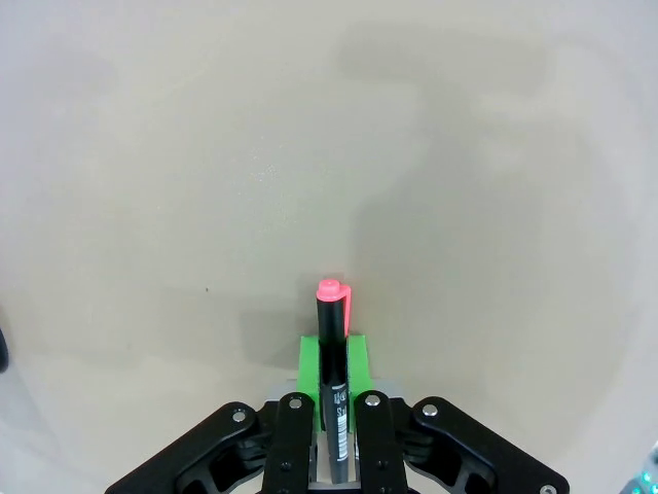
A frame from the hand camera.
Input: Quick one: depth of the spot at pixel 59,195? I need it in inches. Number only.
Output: 5.7
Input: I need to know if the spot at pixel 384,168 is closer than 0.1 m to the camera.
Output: No
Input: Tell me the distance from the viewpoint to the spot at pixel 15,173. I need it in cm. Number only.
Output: 14.1
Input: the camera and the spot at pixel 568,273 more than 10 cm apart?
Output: Yes
